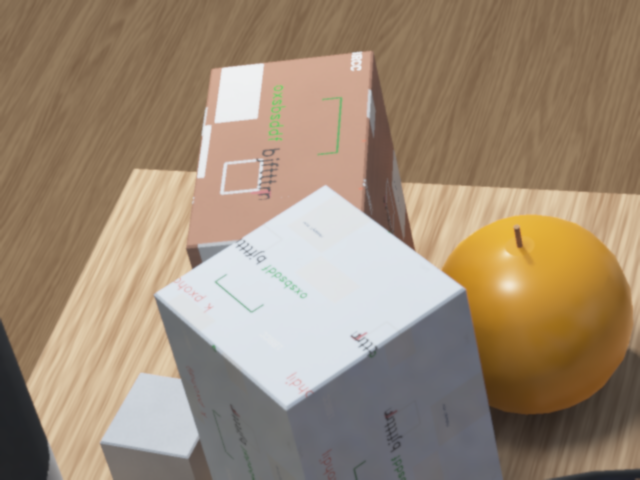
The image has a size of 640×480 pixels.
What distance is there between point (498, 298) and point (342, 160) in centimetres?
10.6

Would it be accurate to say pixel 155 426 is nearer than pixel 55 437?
Yes

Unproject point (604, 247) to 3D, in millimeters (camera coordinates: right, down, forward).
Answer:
(113, 3, 904)

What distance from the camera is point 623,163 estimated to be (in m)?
2.042

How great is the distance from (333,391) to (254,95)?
0.192m

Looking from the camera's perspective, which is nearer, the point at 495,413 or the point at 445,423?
the point at 445,423

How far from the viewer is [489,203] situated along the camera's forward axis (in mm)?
1027

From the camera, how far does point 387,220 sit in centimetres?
84.8

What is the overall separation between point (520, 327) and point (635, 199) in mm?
157

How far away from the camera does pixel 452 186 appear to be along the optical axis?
104.0 cm

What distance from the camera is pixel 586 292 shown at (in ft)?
2.893

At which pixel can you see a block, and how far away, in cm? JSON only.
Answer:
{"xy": [155, 434], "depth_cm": 90.2}

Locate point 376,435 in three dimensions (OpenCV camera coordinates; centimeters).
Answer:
(1.8, 6.1, 70.8)

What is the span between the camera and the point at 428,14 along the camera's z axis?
2.260 meters

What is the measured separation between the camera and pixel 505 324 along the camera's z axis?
0.879 m

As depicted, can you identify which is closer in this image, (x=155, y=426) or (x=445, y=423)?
(x=445, y=423)

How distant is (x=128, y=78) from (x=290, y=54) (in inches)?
6.47

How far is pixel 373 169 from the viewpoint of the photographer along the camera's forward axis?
0.824m
